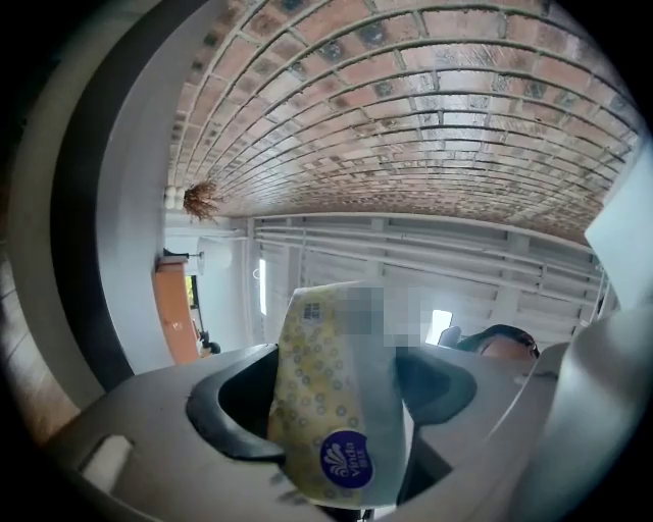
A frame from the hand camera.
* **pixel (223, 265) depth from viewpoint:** 0.76 m
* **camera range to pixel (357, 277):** 2.33 m
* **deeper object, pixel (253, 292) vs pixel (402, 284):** pixel (253, 292)
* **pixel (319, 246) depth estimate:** 2.32 m
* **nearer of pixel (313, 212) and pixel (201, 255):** pixel (201, 255)
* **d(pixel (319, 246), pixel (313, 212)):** 0.53 m
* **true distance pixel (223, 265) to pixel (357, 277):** 1.89 m
